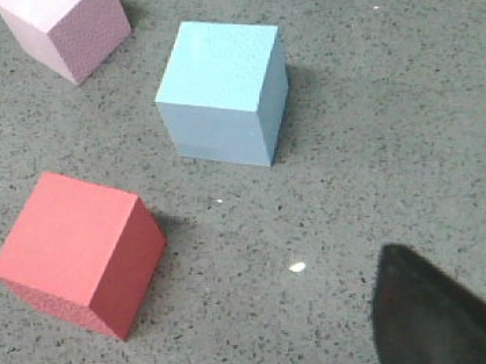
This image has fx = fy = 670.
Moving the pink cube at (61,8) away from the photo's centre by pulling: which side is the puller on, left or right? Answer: Left.
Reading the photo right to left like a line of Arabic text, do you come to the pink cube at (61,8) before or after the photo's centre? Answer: After.
